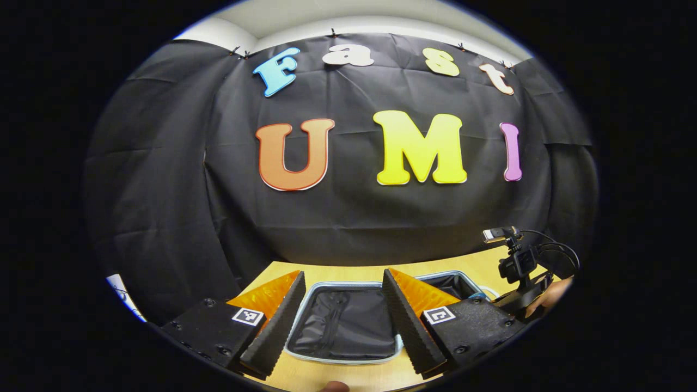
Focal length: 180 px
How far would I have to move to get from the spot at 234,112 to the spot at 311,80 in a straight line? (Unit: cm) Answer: approx 35.8 cm
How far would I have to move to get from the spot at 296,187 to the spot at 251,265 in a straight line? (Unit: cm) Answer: approx 45.4 cm
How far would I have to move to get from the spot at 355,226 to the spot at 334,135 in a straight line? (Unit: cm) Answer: approx 35.1 cm
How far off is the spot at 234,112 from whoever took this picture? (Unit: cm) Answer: Roughly 53.3 cm.
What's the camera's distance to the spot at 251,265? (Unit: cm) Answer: Close to 61.8 cm.
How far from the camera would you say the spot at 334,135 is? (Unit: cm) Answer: 54.3 cm from the camera.
